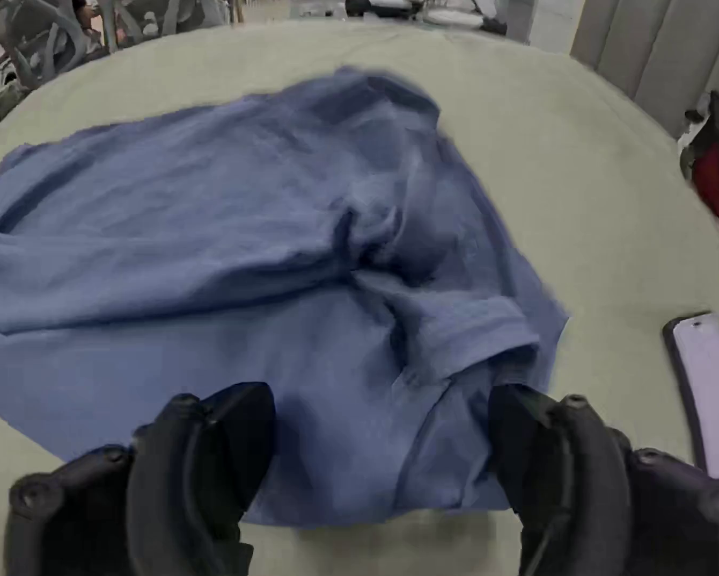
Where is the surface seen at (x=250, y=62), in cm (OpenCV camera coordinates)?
(-16.3, -30.9, 33.5)

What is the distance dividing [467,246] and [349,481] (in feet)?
0.382

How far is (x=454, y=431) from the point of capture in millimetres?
103

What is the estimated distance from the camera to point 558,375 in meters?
0.119

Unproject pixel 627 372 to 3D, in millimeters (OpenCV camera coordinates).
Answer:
(138, 50, 116)

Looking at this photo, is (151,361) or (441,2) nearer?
(151,361)

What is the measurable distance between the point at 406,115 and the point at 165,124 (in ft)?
0.715

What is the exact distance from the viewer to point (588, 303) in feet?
0.454

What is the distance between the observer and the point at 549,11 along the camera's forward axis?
4.656ft

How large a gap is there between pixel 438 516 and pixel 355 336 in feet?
0.261

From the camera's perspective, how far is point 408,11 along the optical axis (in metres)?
2.217

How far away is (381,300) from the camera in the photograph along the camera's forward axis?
13.3 cm

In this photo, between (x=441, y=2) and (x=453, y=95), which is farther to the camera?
(x=441, y=2)

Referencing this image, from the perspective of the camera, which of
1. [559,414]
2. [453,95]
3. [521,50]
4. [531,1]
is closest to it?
[559,414]

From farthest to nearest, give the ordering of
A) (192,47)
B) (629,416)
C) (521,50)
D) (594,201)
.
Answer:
(521,50) > (192,47) > (594,201) > (629,416)

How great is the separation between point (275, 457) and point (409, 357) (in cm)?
6.5

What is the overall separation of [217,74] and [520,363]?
1.473 feet

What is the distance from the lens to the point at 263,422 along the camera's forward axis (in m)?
0.101

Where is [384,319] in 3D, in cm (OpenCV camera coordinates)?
(1.1, 1.3, 12.9)

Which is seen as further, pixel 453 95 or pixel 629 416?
pixel 453 95

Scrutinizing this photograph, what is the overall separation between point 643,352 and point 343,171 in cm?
20.9

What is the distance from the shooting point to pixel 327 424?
0.109 metres

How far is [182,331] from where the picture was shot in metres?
0.126
